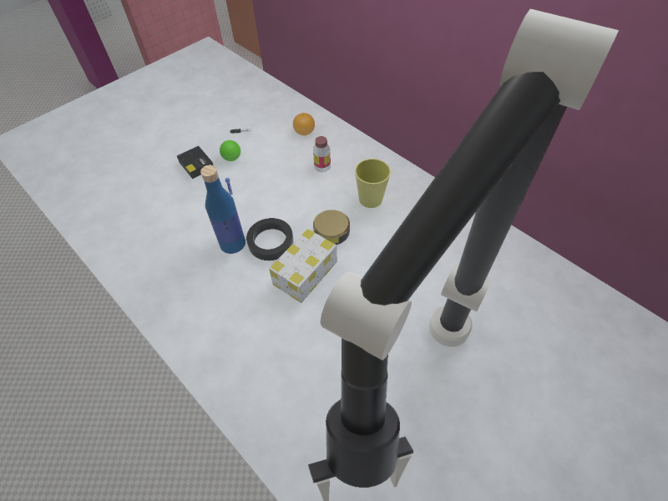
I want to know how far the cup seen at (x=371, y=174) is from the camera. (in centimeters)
109.7 centimeters
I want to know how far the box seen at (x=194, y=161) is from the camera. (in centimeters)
117.6 centimeters
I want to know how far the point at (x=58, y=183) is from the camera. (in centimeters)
117.4 centimeters
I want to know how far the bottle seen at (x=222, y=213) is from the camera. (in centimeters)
92.1 centimeters
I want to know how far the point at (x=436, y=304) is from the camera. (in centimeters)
94.6 centimeters
